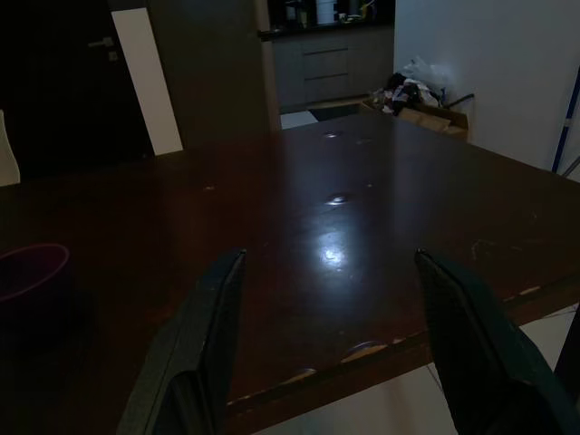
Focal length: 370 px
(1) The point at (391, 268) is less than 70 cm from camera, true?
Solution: yes
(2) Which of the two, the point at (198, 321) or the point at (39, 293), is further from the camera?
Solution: the point at (39, 293)
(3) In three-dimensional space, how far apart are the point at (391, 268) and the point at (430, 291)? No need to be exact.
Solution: around 30 cm
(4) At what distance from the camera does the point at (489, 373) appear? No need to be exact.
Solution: around 7 cm
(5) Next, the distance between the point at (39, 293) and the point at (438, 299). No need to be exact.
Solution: around 36 cm
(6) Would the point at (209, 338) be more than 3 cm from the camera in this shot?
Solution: yes
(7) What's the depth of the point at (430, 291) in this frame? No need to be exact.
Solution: around 10 cm
